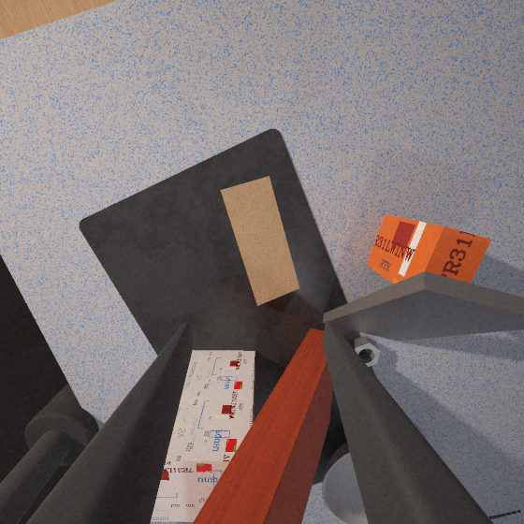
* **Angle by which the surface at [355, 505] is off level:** 55°
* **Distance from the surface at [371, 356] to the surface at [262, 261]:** 19 centimetres
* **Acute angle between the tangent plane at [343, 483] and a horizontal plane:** 39°
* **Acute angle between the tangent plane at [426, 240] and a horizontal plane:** 90°
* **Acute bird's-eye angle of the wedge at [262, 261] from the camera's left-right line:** 74°
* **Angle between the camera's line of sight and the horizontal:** 75°
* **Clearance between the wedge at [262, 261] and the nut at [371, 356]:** 10 centimetres
